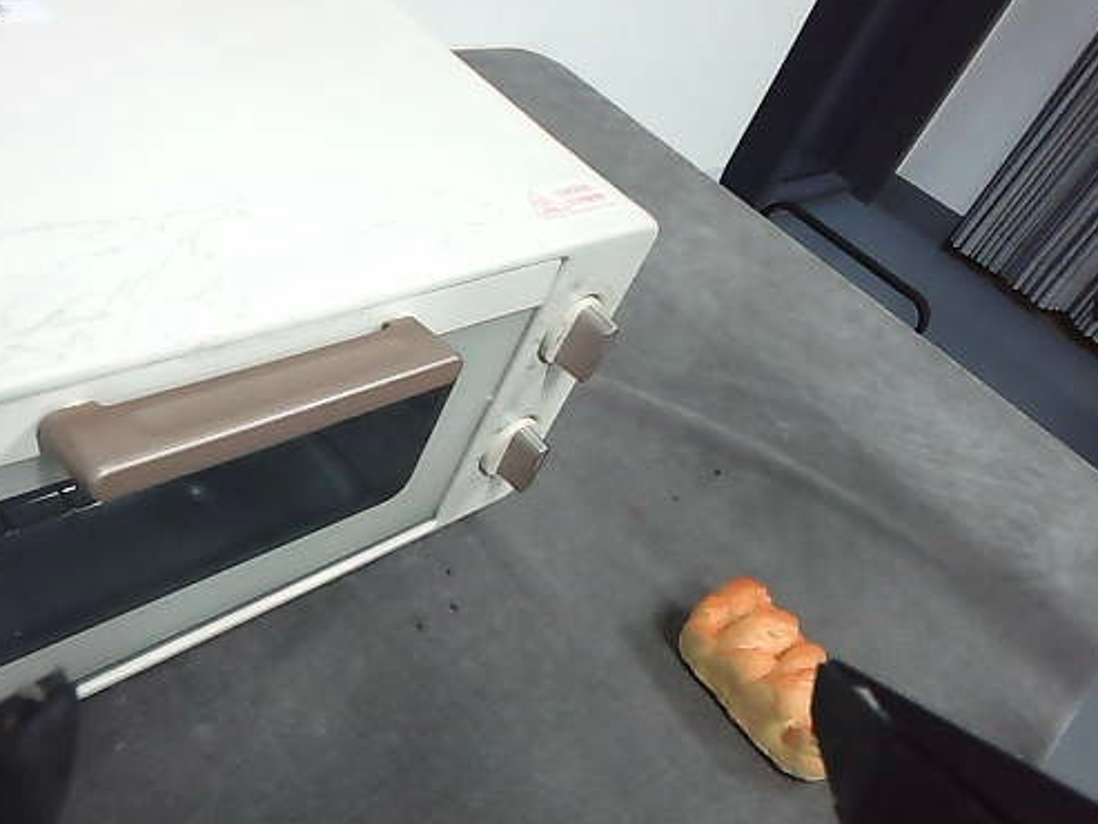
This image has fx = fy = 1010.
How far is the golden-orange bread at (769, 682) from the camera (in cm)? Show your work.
Real size ≈ 5.7 cm
Endpoints: (730, 717), (814, 644)
Apparent size = √((814 − 730)² + (717 − 644)²) = 111 px
Depth = focal length × real size ÷ apparent size = 1010 × 5.7 ÷ 111 = 51.9 cm
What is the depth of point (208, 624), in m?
0.432
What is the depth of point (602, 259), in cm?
42.3
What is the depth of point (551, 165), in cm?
43.6
